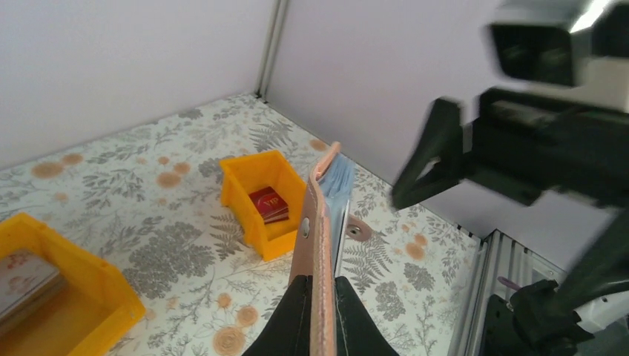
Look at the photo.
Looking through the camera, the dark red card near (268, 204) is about 58.1 cm away.
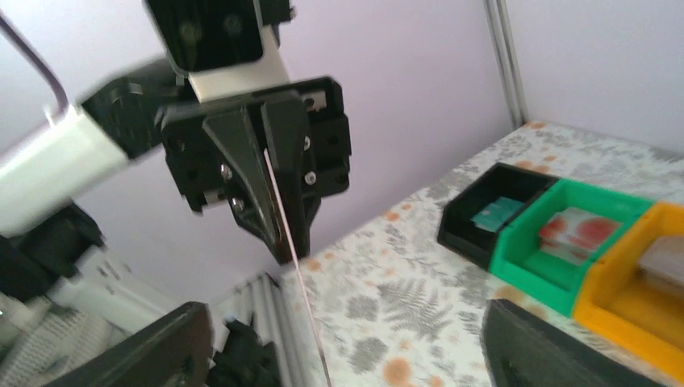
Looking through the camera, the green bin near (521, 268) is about 47.5 cm away.
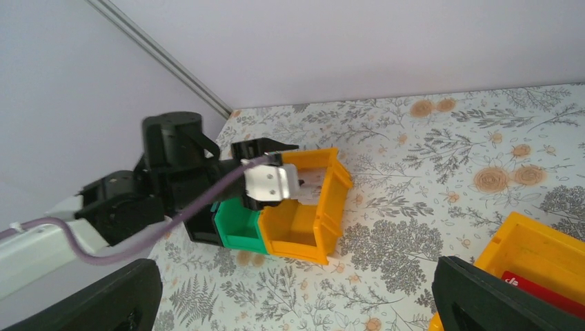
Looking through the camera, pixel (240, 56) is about 68.3 cm away.
